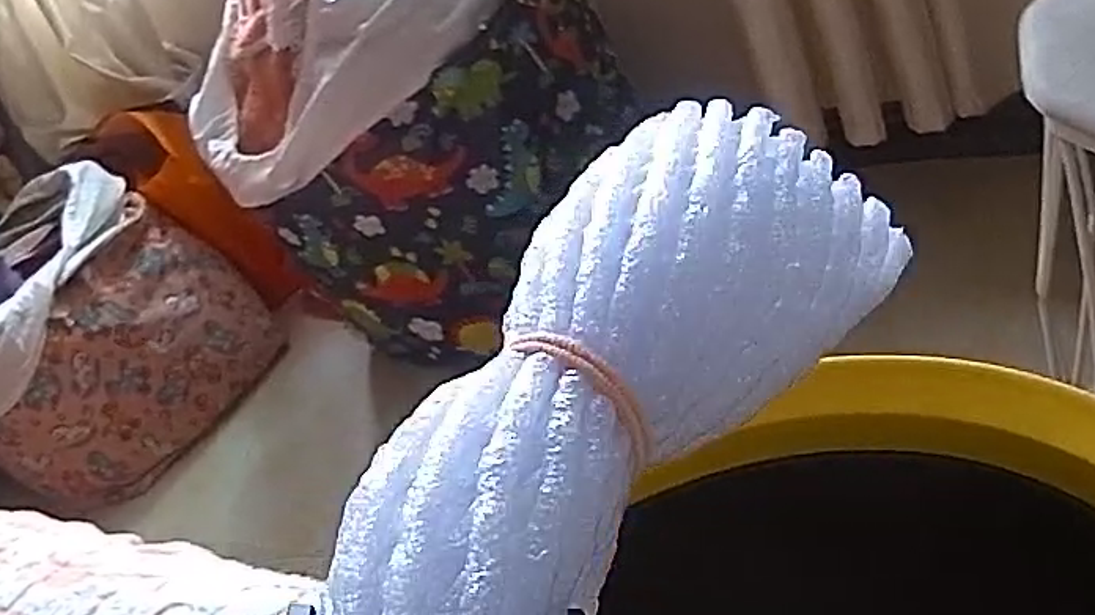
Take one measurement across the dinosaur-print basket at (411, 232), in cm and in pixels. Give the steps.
Actual span ≈ 51.3 cm
Edges: (348, 318), (601, 25)
Span in pixels = √((601 − 348)² + (318 − 25)²) = 387 px
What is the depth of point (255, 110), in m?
1.12
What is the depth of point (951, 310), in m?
0.99
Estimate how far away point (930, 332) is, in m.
0.98
